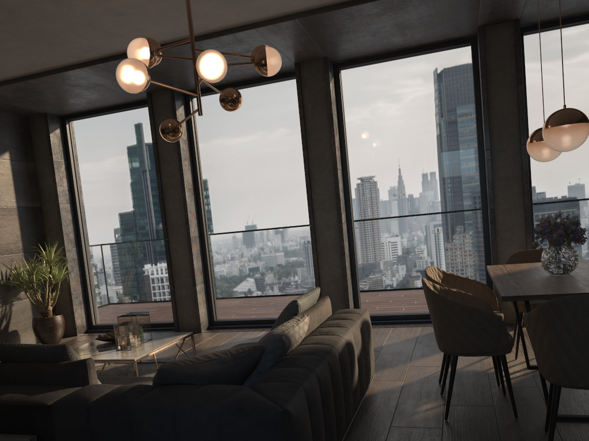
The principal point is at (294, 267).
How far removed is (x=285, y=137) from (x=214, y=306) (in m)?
2.32

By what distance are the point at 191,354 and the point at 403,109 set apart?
11.5ft

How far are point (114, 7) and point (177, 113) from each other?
220 centimetres

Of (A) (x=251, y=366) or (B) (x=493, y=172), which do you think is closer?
(A) (x=251, y=366)

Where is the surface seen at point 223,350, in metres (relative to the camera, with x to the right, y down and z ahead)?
(-0.34, 0.40, 2.43)

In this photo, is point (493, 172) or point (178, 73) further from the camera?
point (178, 73)

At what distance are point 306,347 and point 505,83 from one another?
382 cm

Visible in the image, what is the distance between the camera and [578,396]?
10.5ft

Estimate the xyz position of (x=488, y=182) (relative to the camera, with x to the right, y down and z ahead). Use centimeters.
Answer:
(196, -86, 515)

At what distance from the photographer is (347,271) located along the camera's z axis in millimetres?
5753

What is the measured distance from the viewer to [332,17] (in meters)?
4.43

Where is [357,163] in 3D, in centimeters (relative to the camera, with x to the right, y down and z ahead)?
(72, -119, 582)

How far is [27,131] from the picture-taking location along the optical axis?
6.79 meters

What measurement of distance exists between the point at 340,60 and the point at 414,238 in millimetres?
2150

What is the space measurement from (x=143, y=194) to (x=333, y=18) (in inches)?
137

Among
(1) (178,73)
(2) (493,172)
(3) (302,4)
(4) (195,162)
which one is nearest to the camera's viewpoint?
(3) (302,4)

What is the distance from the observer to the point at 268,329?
6.16 m

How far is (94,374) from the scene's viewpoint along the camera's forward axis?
99.3 inches

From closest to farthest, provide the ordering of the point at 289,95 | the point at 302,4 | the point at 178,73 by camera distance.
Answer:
the point at 302,4 < the point at 178,73 < the point at 289,95

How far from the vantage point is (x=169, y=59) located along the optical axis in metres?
5.10

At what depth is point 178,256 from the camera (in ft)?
20.9

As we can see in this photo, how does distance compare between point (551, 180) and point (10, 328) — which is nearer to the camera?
point (551, 180)

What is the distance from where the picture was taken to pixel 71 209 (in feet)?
23.0
